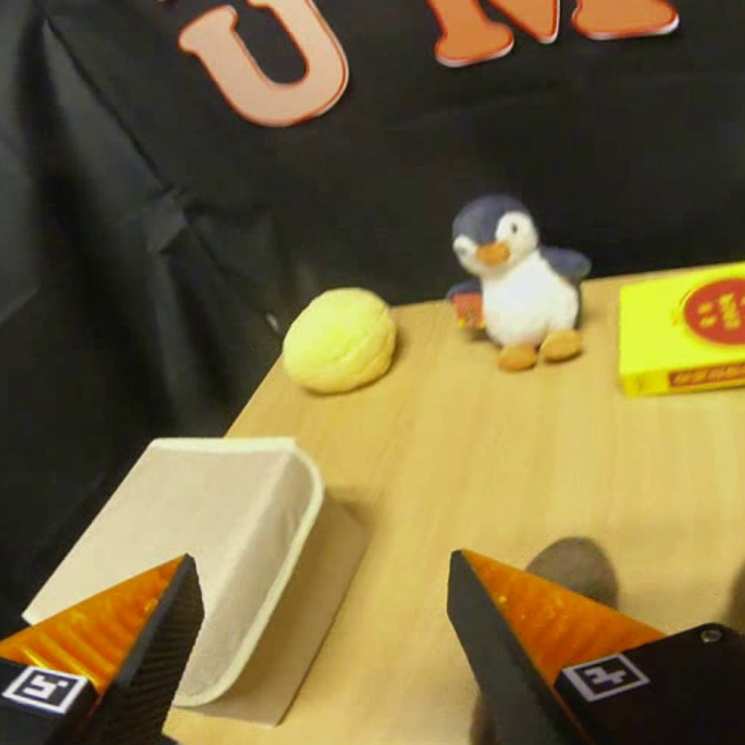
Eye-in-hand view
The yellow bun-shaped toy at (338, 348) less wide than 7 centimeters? No.
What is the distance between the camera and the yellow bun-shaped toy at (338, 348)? It's 66.2 centimeters away.
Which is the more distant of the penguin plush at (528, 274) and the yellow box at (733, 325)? The penguin plush is the farther one.
